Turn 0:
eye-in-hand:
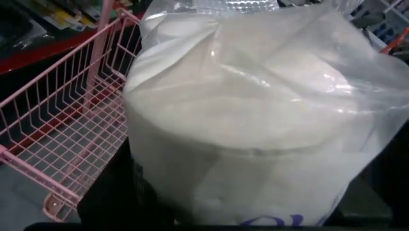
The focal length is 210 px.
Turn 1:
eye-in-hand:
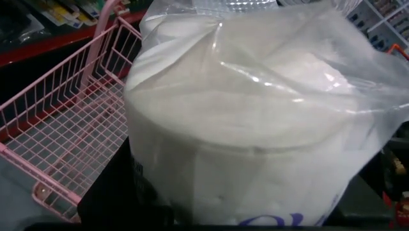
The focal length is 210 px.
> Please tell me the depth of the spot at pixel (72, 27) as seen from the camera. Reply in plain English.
The scene depth at the spot at pixel (72, 27) is 88.3 cm.
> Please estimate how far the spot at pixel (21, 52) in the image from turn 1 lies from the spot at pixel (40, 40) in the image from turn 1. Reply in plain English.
The Euclidean distance from the spot at pixel (21, 52) in the image from turn 1 to the spot at pixel (40, 40) in the image from turn 1 measures 7.6 cm.
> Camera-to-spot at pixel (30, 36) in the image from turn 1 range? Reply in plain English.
The camera is separated from the spot at pixel (30, 36) in the image from turn 1 by 77.2 cm.
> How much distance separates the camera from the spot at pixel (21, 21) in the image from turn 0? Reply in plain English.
The spot at pixel (21, 21) in the image from turn 0 sits 72.3 cm from the camera.
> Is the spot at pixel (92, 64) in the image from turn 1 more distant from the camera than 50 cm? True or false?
true
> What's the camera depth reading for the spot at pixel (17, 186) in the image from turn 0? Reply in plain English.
The spot at pixel (17, 186) in the image from turn 0 is at a depth of 93.9 cm.
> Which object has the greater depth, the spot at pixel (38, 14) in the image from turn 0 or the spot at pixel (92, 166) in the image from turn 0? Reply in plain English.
Of the spot at pixel (38, 14) in the image from turn 0 and the spot at pixel (92, 166) in the image from turn 0, the one with the larger depth is the spot at pixel (92, 166) in the image from turn 0.
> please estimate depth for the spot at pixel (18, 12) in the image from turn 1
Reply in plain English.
The camera sees the spot at pixel (18, 12) in the image from turn 1 at a depth of 75.9 cm.
